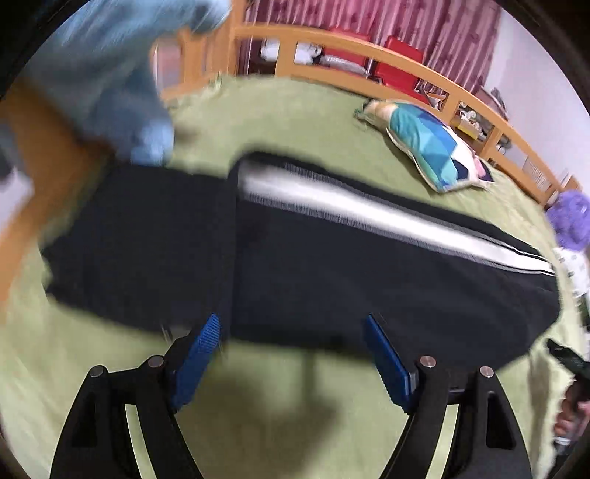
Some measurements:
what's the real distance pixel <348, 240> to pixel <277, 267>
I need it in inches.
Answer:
3.6 inches
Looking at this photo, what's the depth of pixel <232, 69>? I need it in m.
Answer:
0.640 meters
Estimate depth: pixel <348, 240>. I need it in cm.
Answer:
25.4 centimeters
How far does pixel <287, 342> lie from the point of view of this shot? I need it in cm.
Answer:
18.8 centimeters
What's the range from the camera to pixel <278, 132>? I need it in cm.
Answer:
41.7 centimeters
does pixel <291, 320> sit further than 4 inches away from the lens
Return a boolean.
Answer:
true
